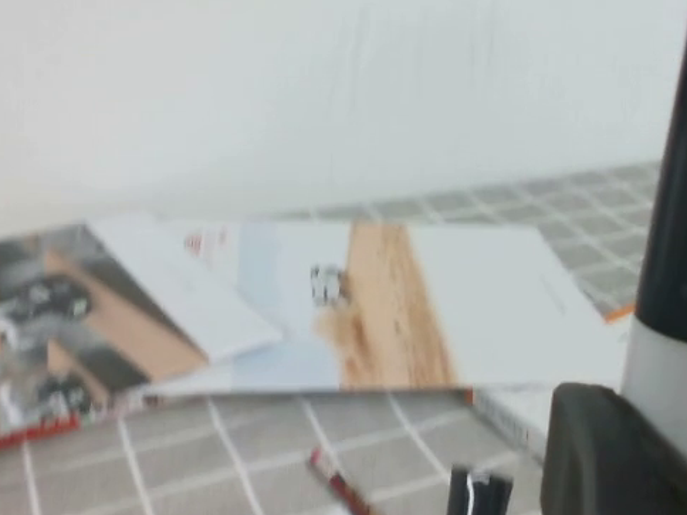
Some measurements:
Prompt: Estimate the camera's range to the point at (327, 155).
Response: About 0.694 meters.

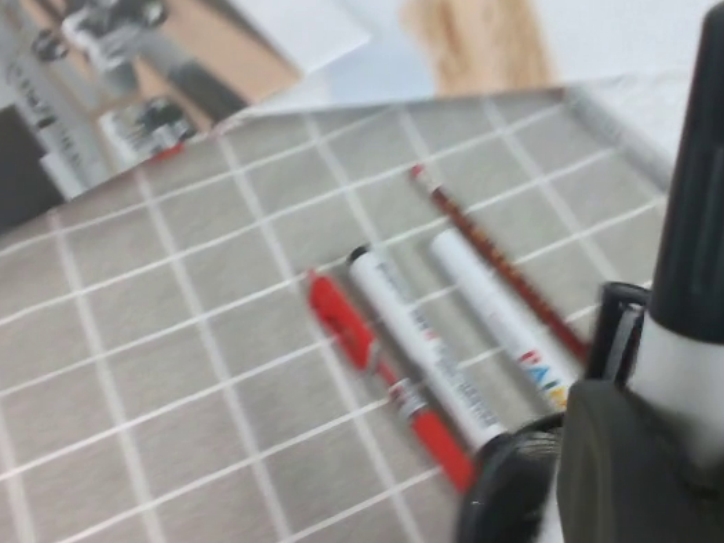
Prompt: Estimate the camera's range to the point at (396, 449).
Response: About 0.367 meters.

